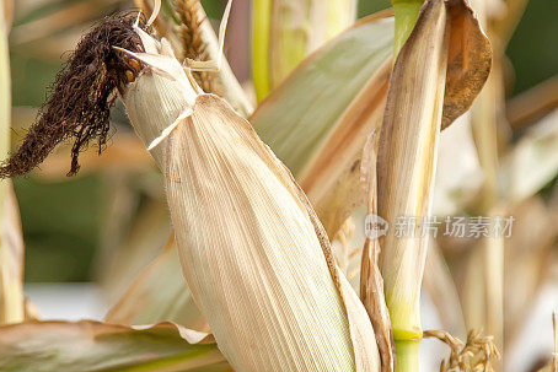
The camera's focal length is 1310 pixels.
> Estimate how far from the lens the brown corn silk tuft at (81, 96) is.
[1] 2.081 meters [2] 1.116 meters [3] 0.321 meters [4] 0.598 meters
4
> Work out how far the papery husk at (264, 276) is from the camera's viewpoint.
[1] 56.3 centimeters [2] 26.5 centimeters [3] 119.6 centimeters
1
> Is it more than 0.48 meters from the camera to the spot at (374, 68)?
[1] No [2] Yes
2
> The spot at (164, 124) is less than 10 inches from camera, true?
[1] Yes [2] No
2
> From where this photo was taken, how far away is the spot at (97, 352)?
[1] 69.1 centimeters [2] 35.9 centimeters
1
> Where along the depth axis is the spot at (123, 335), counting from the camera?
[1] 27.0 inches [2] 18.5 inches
1
